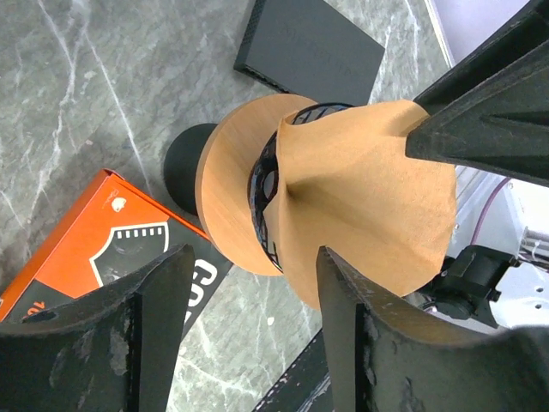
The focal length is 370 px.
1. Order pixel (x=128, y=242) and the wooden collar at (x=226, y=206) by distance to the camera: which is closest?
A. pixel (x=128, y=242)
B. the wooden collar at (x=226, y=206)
B
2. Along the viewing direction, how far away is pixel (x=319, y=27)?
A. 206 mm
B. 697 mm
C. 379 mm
C
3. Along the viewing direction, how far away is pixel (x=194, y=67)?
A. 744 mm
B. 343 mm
B
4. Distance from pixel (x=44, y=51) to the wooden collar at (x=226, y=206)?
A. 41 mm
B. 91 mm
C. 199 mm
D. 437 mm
C
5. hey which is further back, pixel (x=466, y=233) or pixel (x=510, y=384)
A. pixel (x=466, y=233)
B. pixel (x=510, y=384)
A
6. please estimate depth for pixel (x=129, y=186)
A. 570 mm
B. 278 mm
B
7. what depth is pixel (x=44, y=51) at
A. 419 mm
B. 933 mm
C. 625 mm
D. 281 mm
D
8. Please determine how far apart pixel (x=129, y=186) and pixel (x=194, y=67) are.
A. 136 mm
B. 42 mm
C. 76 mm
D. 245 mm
A
